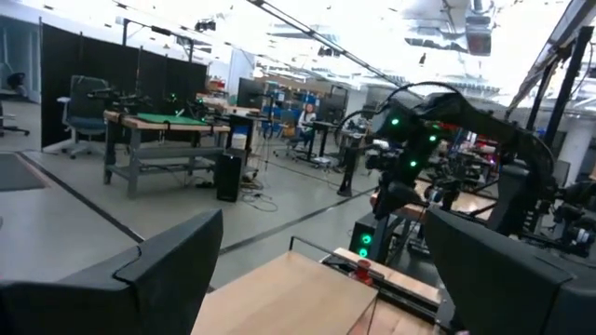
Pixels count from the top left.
Of pixel <166, 50> and pixel <53, 84>, the one with the larger depth is pixel <166, 50>.
The range from the camera to pixel <242, 130> is 15 feet.
Along the camera's viewing axis, pixel <92, 200> is 10 feet out.
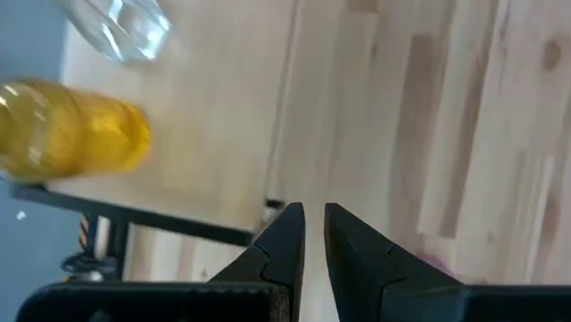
Of pixel <61, 96> and pixel <558, 247>, the one with the larger depth is pixel <558, 247>.
The range from the camera to pixel <57, 189> is 1 foot.
